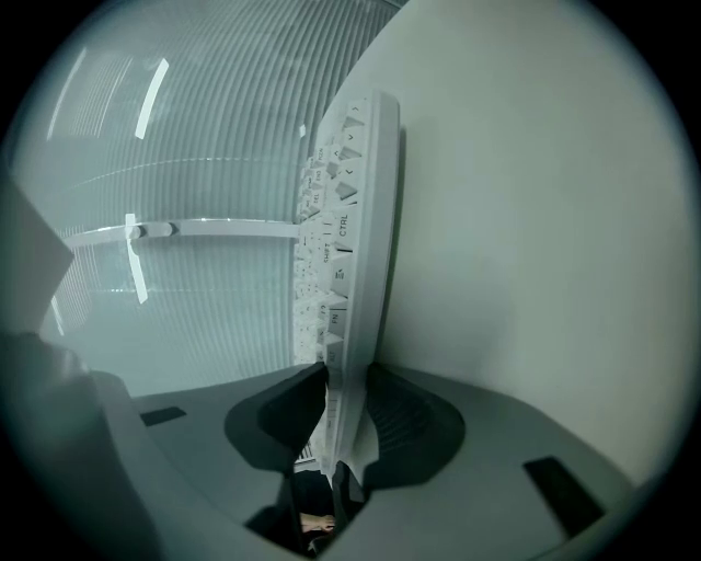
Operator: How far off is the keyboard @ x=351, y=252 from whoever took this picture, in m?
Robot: About 0.086m from the camera.
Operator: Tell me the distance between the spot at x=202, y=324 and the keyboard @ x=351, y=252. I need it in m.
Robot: Estimated: 0.523m.
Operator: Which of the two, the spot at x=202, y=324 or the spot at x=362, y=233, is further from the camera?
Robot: Farther: the spot at x=202, y=324
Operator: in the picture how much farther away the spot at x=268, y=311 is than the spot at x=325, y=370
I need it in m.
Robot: Depth difference is 0.334m.
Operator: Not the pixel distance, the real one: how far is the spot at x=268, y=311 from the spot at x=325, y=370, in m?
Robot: 0.397m or so.
